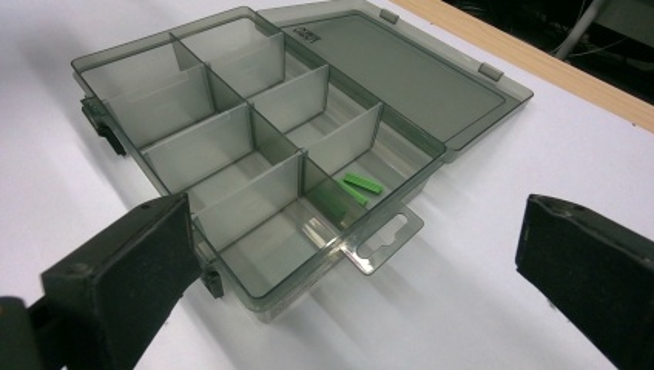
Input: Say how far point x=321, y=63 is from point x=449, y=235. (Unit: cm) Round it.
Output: 14 cm.
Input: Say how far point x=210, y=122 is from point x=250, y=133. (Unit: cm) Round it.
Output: 3 cm.
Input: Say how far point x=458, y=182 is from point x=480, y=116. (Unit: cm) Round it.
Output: 7 cm.
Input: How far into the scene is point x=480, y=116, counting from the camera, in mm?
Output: 262 mm.
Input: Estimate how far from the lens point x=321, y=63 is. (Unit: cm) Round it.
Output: 23 cm.
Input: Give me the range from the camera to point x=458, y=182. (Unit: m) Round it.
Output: 0.22 m.
